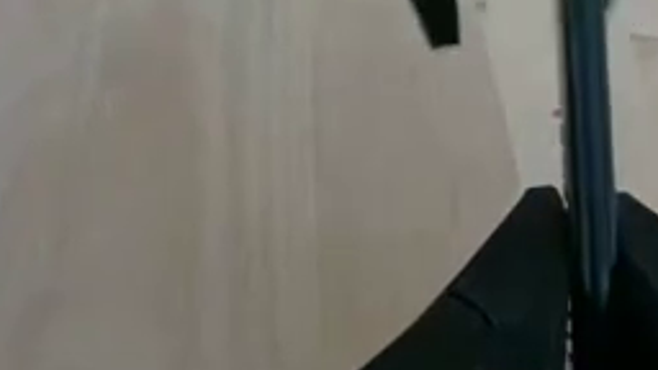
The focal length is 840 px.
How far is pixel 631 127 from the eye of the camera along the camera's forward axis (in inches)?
8.33

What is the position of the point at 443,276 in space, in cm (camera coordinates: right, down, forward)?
(2.4, 1.9, 17.5)

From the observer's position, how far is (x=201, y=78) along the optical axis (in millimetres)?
199

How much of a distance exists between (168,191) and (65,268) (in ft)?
0.079

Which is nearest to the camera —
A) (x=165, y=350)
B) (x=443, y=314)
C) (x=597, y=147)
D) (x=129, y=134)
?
(x=443, y=314)

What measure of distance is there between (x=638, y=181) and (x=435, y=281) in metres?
0.063

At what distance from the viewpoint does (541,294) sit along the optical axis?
7.4 cm

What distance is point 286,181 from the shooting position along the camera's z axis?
185 mm

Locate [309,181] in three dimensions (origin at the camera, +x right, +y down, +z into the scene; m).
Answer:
(-0.003, -0.001, 0.186)

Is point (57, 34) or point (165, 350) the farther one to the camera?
point (57, 34)

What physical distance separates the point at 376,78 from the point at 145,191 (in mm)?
62

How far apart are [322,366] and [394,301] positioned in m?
0.020

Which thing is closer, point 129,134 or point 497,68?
point 129,134

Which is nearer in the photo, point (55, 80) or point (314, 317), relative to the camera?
point (314, 317)

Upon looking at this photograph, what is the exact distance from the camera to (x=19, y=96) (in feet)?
0.619

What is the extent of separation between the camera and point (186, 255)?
0.559 feet

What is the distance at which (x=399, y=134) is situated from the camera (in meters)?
0.197

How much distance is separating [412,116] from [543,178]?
0.114 ft

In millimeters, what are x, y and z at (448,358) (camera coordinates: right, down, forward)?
(9, 13, 65)

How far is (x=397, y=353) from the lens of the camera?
6.7 centimetres

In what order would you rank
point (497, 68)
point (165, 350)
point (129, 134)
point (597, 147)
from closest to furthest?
1. point (597, 147)
2. point (165, 350)
3. point (129, 134)
4. point (497, 68)

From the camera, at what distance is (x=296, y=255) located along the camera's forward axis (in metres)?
0.174

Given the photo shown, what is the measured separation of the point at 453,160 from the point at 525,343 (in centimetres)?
13.1
